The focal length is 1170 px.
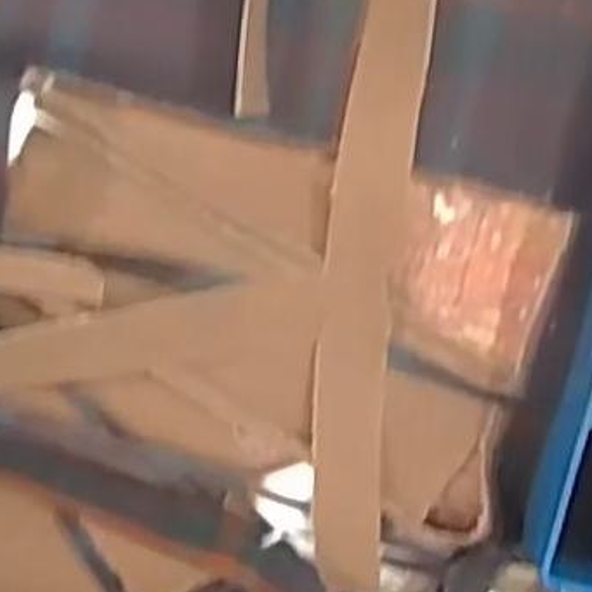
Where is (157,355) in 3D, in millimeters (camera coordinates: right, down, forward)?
(-50, 21, 424)

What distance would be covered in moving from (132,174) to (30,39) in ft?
0.193

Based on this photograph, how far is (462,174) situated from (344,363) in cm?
8.0

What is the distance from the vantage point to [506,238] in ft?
1.404

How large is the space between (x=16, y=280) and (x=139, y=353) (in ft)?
0.174

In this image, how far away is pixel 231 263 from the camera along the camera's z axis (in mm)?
421

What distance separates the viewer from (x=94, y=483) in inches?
17.32

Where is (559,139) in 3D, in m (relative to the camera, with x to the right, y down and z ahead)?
(0.091, -0.055, 0.414)

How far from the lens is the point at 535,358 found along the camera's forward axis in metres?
0.436

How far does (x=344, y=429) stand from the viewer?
43.3cm

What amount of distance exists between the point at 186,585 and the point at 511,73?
22.3 cm

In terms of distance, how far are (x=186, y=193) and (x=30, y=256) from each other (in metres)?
0.059

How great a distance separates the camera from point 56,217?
41.5 cm

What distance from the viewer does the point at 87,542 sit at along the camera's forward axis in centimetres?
45.3

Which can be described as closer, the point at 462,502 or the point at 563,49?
the point at 563,49

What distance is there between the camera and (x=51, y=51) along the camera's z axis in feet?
1.284

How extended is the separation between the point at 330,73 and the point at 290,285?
0.254 feet

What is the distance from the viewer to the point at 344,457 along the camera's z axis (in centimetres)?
43.3

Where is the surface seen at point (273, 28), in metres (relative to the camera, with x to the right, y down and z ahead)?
(-0.008, -0.092, 0.400)
